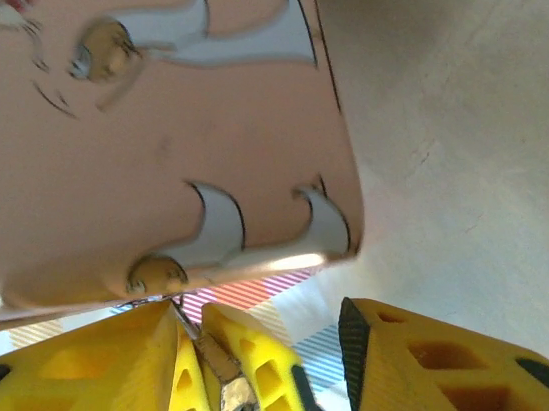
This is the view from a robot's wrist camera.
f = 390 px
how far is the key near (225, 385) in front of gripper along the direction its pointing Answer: Around 1.0 cm.
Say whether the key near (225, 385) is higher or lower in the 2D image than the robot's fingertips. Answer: Lower.
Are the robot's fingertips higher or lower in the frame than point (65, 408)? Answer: Higher.
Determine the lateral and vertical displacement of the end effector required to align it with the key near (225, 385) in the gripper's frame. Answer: 1.0 cm left; 3.8 cm down.
